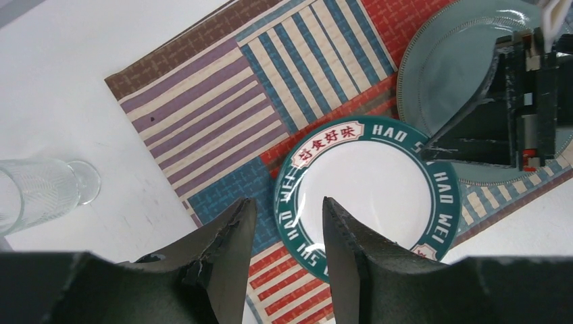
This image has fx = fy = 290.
- Before grasping the placemat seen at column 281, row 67, does the gripper need to go left? Write 1 for yes and 0 for no.
- 1
- Along the line the hand is pointing, how far ahead of the fingertips does the lettered plate seen at column 355, row 163 lie, in millimetres?
- About 145 millimeters along the axis.
- Need depth of the placemat from the camera. In millimetres, please.
- Roughly 351 millimeters.
